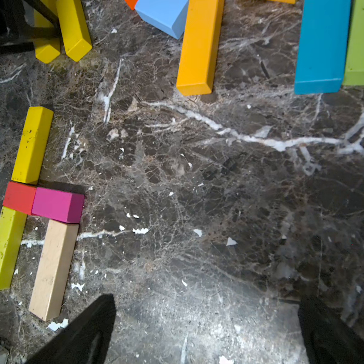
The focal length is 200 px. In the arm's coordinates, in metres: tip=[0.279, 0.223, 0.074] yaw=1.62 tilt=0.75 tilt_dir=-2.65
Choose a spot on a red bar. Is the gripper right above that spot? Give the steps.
Red bar: pixel (19, 198)
Spot straight below the gripper: (237, 277)
Offset right in the image ≈ -0.256 m
Offset up in the image ≈ 0.066 m
Image right, in the arm's axes = (cos(yaw), sin(yaw)) = (cos(1.62), sin(1.62)) = (-0.049, 0.999)
Image up, in the arm's axes = (-sin(yaw), cos(yaw)) = (-0.999, -0.049)
Move = offset right × image right + offset up × image up = -0.256 × (-0.049, 0.999) + 0.066 × (-0.999, -0.049) = (-0.053, -0.259) m
New position = tip + move = (0.279, 0.223) + (-0.053, -0.259) = (0.226, -0.036) m
Distance to move = √((-0.053)² + (-0.259)²) = 0.264 m
Lined up (within 0.02 m)? 0.264 ≥ 0.02, so no
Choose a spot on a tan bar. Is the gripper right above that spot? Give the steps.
Tan bar: pixel (54, 271)
Spot straight below the gripper: (237, 277)
Offset right in the image ≈ -0.183 m
Offset up in the image ≈ -0.006 m (measured in the arm's xy plane; from this camera angle, the point appears above the landing spot)
Image right, in the arm's axes = (cos(yaw), sin(yaw)) = (cos(1.62), sin(1.62)) = (-0.049, 0.999)
Image up, in the arm's axes = (-sin(yaw), cos(yaw)) = (-0.999, -0.049)
Move = offset right × image right + offset up × image up = -0.183 × (-0.049, 0.999) + (-0.006) × (-0.999, -0.049) = (0.015, -0.183) m
New position = tip + move = (0.279, 0.223) + (0.015, -0.183) = (0.294, 0.040) m
Distance to move = √(0.015² + (-0.183)²) = 0.184 m
Lined up (within 0.02 m)? 0.184 ≥ 0.02, so no
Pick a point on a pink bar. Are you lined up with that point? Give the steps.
Pink bar: pixel (58, 204)
Spot straight below the gripper: (237, 277)
Offset right in the image ≈ -0.185 m
Offset up in the image ≈ 0.055 m
Image right, in the arm's axes = (cos(yaw), sin(yaw)) = (cos(1.62), sin(1.62)) = (-0.049, 0.999)
Image up, in the arm's axes = (-sin(yaw), cos(yaw)) = (-0.999, -0.049)
Move = offset right × image right + offset up × image up = -0.185 × (-0.049, 0.999) + 0.055 × (-0.999, -0.049) = (-0.046, -0.188) m
New position = tip + move = (0.279, 0.223) + (-0.046, -0.188) = (0.233, 0.035) m
Distance to move = √((-0.046)² + (-0.188)²) = 0.194 m
Lined up (within 0.02 m)? 0.194 ≥ 0.02, so no
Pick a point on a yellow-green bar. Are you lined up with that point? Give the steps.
Yellow-green bar: pixel (5, 249)
Spot straight below the gripper: (237, 277)
Offset right in the image ≈ -0.274 m
Offset up in the image ≈ 0.010 m
Image right, in the arm's axes = (cos(yaw), sin(yaw)) = (cos(1.62), sin(1.62)) = (-0.049, 0.999)
Image up, in the arm's axes = (-sin(yaw), cos(yaw)) = (-0.999, -0.049)
Move = offset right × image right + offset up × image up = -0.274 × (-0.049, 0.999) + 0.010 × (-0.999, -0.049) = (0.003, -0.274) m
New position = tip + move = (0.279, 0.223) + (0.003, -0.274) = (0.282, -0.051) m
Distance to move = √(0.003² + (-0.274)²) = 0.274 m
Lined up (within 0.02 m)? 0.274 ≥ 0.02, so no
